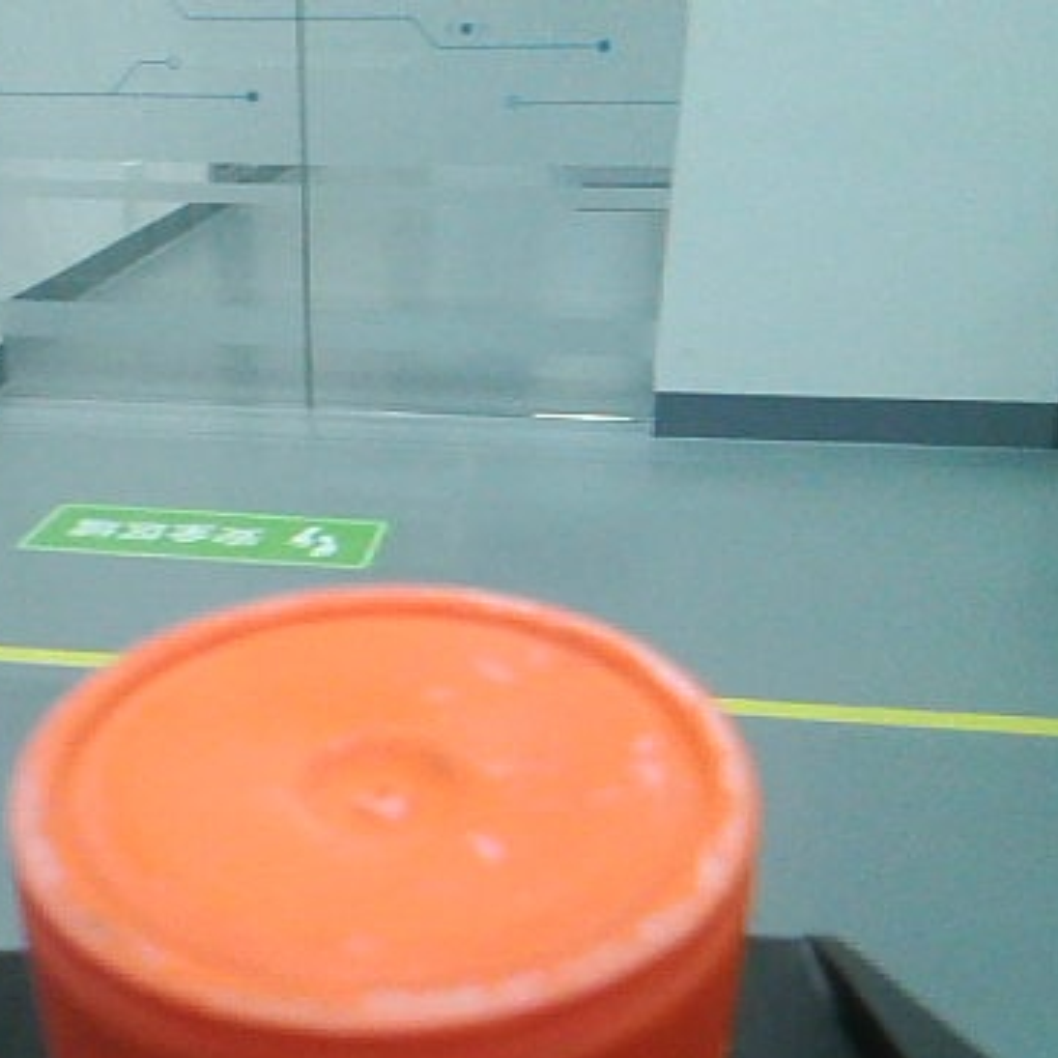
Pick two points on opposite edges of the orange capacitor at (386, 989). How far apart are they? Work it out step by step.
Physical span ≈ 4.0 cm
Opposite edges: (36, 989), (737, 989)
Span in the image = 737 - 36 = 701 px
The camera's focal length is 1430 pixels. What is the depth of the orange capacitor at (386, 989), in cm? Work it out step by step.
Depth = focal length × physical span / span in the image = 1430 × 4.0 / 701 = 8.2 cm
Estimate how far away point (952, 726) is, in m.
2.194
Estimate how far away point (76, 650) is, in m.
2.468
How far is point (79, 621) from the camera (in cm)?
258.9
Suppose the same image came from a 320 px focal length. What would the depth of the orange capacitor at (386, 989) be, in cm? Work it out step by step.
Depth = focal length × physical span / span in the image = 320 × 4.0 / 701 = 1.8 cm
